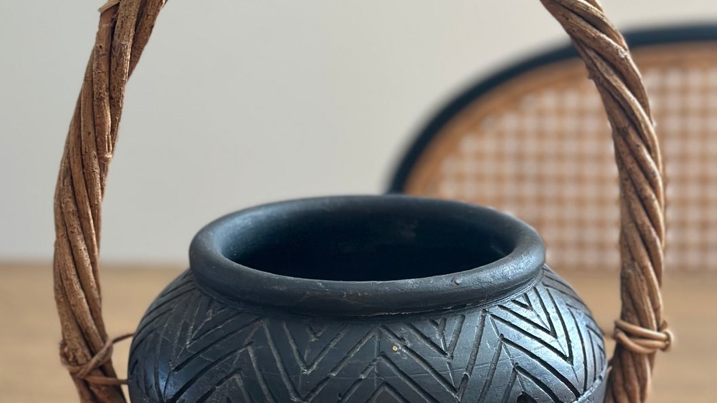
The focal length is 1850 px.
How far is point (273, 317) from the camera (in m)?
0.600
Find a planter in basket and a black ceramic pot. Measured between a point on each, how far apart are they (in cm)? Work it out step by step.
Planter in basket: pixel (362, 371), depth ≈ 58.9 cm
Black ceramic pot: pixel (365, 388), depth ≈ 58.7 cm
Gap across the image ≈ 0.5 cm
Depth gap = 58.9 − 58.7 = 0.2 cm
Distance = √(gap across the image² + depth gap²) = √(0.5² + 0.2²) = 0.5 cm
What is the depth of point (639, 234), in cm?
65.8
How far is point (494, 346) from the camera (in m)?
0.604
